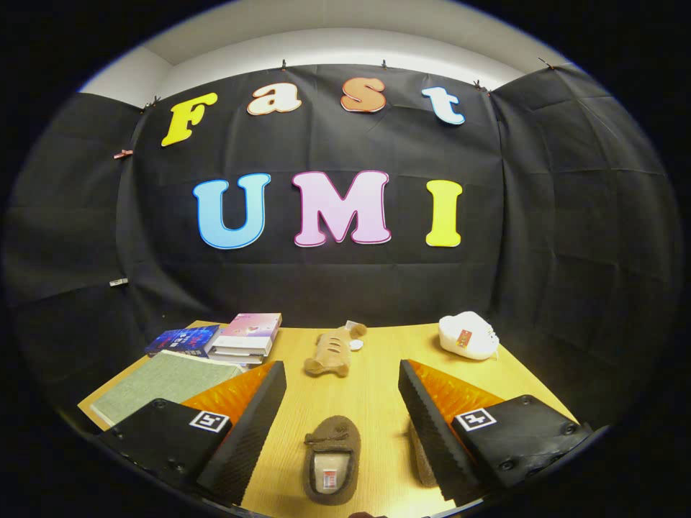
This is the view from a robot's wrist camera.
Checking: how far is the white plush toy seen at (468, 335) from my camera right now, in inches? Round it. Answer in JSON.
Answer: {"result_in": 20}
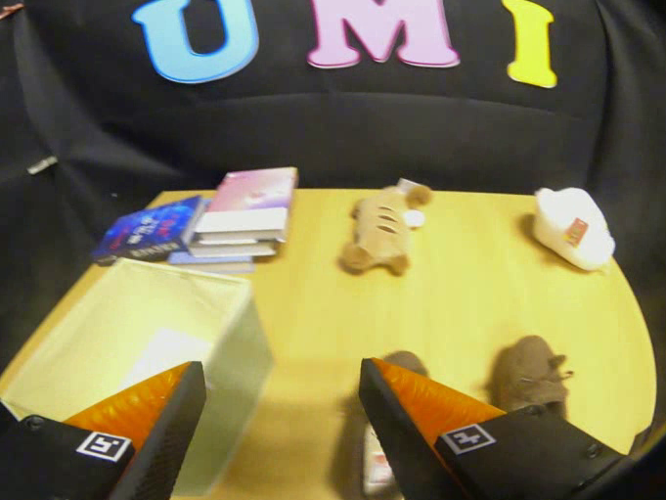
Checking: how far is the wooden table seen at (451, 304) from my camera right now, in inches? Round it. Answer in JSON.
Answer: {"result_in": 18}
